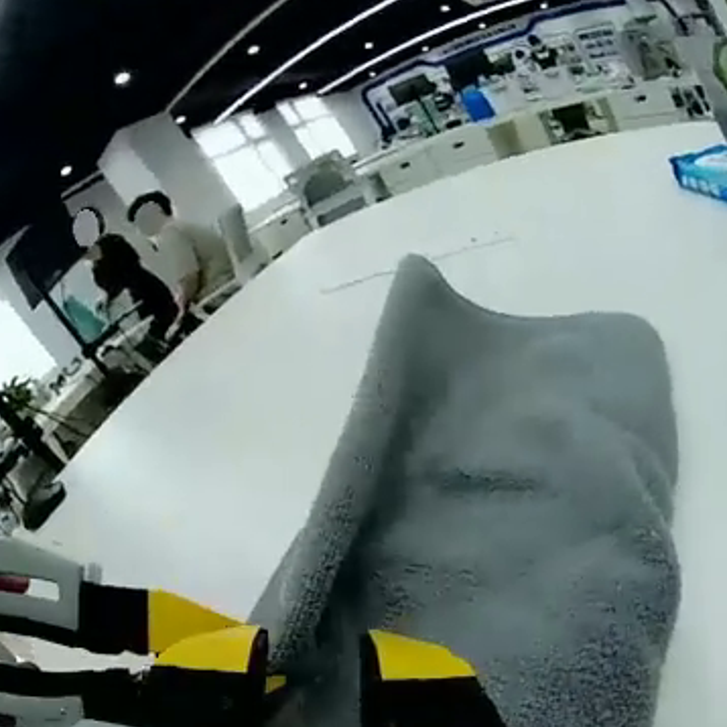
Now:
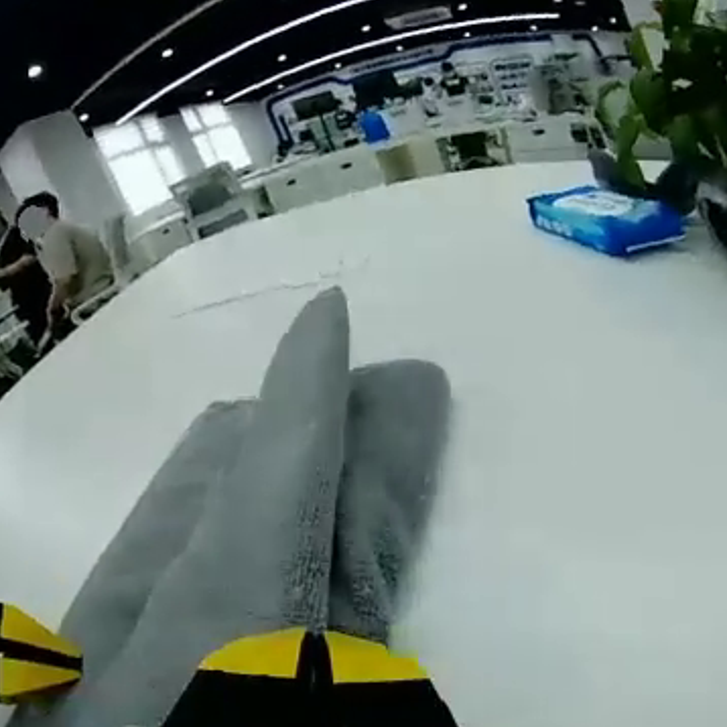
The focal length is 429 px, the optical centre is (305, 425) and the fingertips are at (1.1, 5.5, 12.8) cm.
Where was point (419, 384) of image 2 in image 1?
[630, 335]
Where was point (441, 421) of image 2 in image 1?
[660, 373]
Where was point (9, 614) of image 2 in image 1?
[157, 603]
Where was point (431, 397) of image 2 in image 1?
[646, 348]
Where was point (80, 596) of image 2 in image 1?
[272, 582]
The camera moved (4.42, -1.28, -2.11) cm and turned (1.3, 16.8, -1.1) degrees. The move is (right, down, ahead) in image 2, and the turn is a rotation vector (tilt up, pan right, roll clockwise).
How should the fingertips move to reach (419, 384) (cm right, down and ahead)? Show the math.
Match in image 1: (630, 335)
Lens distortion: too large to triangulate
Depth ≈ 24.1 cm
Right of the camera ≈ 6.6 cm
Down from the camera ≈ -2.4 cm
Offset = (right, down, depth) - fingertips = (6.6, -2.4, 24.1) - (1.1, 5.5, 12.8) = (5.5, -7.9, 11.3) cm
Is that point where the fingertips would close? no
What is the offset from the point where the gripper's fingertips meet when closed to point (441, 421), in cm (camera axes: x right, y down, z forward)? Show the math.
Match in image 1: (660, 373)
Lens distortion: too large to triangulate
Depth ≈ 22.4 cm
Right of the camera ≈ 7.4 cm
Down from the camera ≈ -0.2 cm
Offset = (right, down, depth) - fingertips = (7.4, -0.2, 22.4) - (1.1, 5.5, 12.8) = (6.3, -5.7, 9.6) cm
Is that point where the fingertips would close? no
